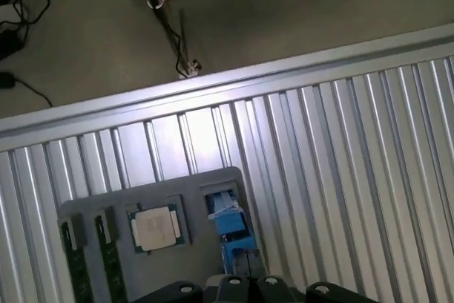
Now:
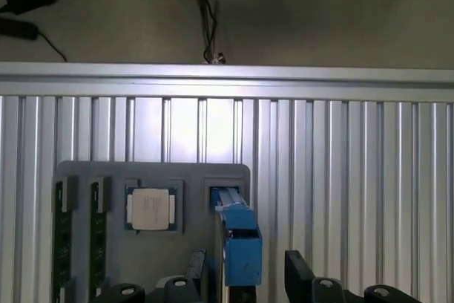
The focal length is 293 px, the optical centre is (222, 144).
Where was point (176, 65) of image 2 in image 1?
[149, 88]
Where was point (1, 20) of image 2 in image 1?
out of view
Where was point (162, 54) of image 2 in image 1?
[139, 73]
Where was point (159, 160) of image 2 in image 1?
[153, 181]
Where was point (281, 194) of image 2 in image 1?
[275, 186]
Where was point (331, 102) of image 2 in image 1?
[303, 89]
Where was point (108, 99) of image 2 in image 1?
[92, 134]
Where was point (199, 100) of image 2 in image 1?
[179, 115]
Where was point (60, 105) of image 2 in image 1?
[49, 150]
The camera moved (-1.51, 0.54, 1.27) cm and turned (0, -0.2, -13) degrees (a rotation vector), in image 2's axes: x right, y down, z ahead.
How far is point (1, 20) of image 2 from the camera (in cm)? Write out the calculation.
Match in image 1: out of view, so can't triangulate
Depth ~ 115.0 cm
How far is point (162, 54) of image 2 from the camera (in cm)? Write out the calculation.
Match in image 1: (139, 73)
Lens distortion: small
Corrected for the turn = (139, 73) rotated by (0, 0.2, 13) degrees = (158, 56)
Disparity in x = 158 - 162 = -4 px, too small to triangulate
Depth ~ 117.4 cm
